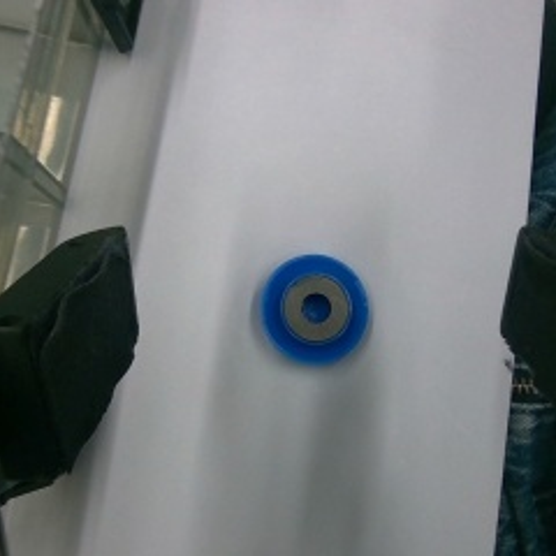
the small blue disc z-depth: 5.4in
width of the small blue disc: 1.1in
